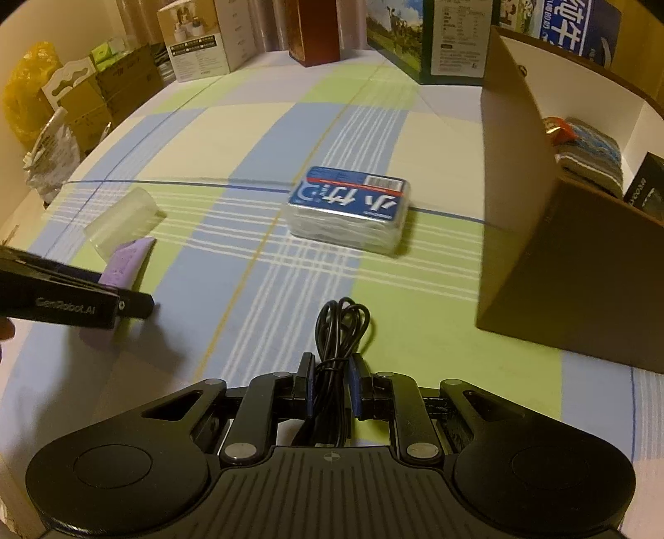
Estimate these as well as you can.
If the open cardboard box @ (523, 199) were slid straight up to the top edge of the photo, would it still be in the left half?
Answer:
No
If the robot clears objects from right to left in the image, which does it pick first, the tube @ (124, 261) or the tissue pack @ (353, 207)?
Answer:
The tissue pack
If you trim the photo inward from its right edge, which gets cut off first, the tissue pack @ (353, 207) or the tube @ (124, 261)?
Answer:
The tissue pack
